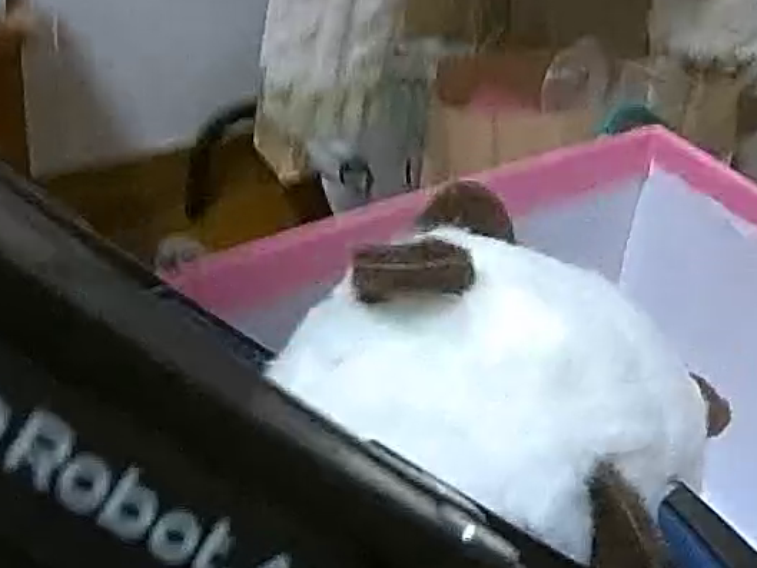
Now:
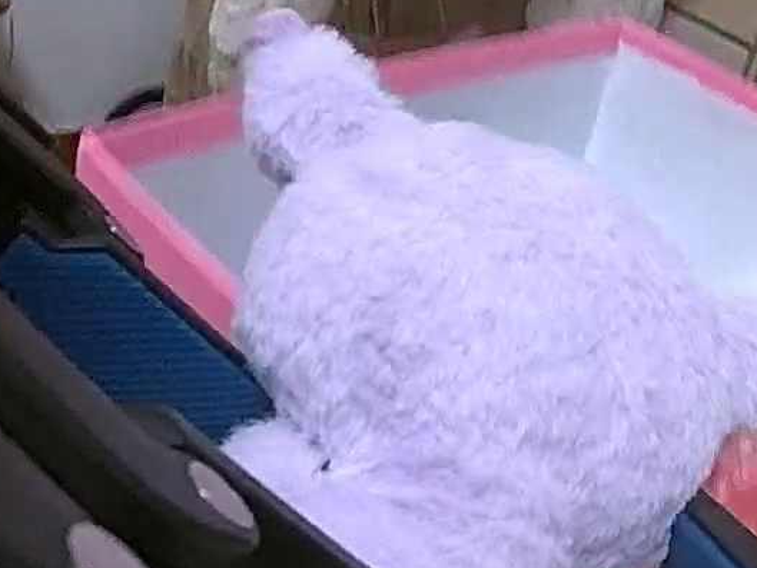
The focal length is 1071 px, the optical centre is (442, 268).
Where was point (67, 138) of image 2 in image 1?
[153, 159]
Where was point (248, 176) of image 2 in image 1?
out of view
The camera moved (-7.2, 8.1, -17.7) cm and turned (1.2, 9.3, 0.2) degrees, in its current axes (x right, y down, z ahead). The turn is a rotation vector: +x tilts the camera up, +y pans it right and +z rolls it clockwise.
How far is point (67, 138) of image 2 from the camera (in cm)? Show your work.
Same point in image 1: (153, 159)
Lens distortion: too large to triangulate
Depth ≈ 163.0 cm
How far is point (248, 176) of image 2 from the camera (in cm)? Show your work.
Same point in image 1: out of view, so can't triangulate
Depth ≈ 36.3 cm
